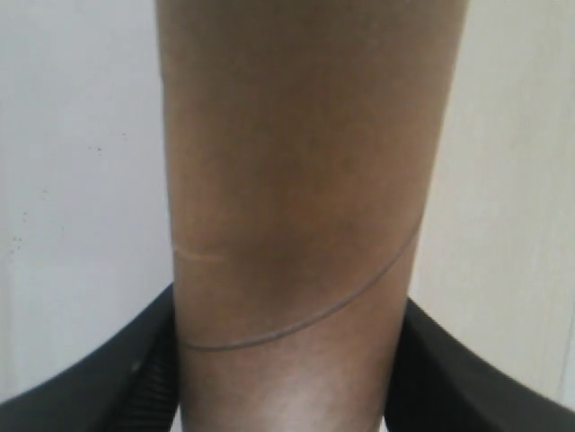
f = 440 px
Tell me the distance from the viewpoint to point (29, 220). It's 14.6 centimeters away.
Tell me the distance from the viewpoint to point (62, 76). 14.3 centimeters from the camera.
Need to know how much deeper point (503, 209) is than point (461, 375). Close to 19.5 centimeters.
Less than 60 centimeters between the lens and point (515, 214)? Reply YES or NO. YES
Judging by depth only, is point (92, 367) nearer to the viewer than point (76, 99)? Reply YES or NO. YES
